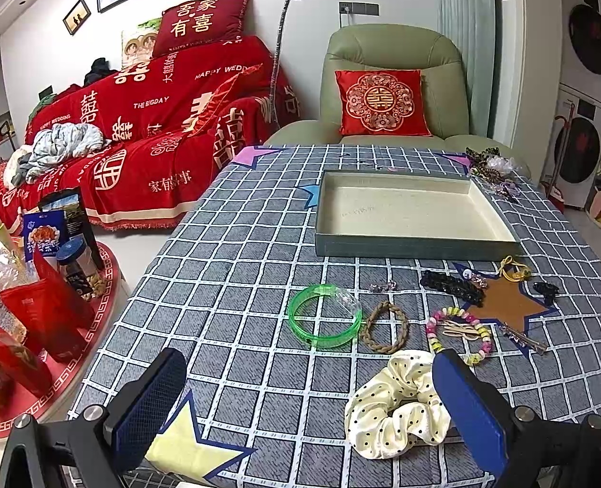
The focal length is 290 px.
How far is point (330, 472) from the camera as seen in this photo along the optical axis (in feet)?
0.561

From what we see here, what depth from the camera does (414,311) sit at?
0.968 ft

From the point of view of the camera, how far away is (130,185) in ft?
4.276

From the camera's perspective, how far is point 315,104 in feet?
6.036

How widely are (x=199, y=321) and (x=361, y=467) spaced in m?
0.222

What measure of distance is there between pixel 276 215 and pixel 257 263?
0.395ft

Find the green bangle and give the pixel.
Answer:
[325, 316]

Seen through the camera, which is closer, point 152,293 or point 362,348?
point 362,348

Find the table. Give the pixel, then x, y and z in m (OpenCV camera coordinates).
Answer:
(228, 274), at (-0.092, 0.038, 0.367)

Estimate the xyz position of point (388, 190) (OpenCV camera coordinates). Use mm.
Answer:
(161, -100, 521)

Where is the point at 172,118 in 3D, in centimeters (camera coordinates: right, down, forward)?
(-80.6, -80.6, 162.4)

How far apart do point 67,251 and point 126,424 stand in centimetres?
72.6

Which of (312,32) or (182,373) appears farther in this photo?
(312,32)

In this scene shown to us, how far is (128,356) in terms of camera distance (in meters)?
0.264

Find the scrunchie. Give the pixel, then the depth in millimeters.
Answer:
(395, 412), 184 millimeters

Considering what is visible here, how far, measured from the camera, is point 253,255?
390 millimetres

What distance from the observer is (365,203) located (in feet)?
1.580

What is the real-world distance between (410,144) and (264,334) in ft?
3.424

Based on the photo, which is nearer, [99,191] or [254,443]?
[254,443]

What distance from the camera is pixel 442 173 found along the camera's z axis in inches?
23.18
